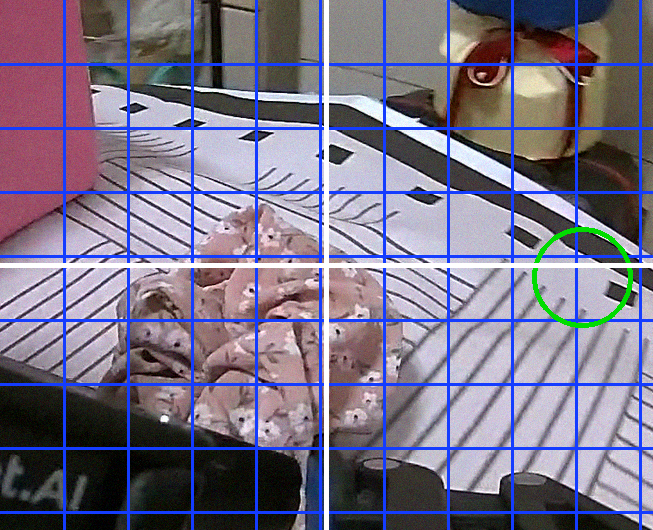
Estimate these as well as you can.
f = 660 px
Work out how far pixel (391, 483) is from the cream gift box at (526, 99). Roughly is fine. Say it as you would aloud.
six hundred six millimetres

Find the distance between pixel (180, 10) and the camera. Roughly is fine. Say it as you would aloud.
one thousand one hundred ninety-six millimetres

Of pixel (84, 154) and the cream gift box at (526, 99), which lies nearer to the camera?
pixel (84, 154)

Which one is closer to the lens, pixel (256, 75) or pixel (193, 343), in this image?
pixel (193, 343)

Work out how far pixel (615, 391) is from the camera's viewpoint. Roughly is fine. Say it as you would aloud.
two hundred seventeen millimetres

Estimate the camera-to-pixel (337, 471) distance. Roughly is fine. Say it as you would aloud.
one hundred fourteen millimetres

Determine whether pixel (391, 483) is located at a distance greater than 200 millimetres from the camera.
nope

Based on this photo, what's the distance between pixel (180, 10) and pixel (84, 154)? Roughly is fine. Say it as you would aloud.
one thousand thirty-four millimetres

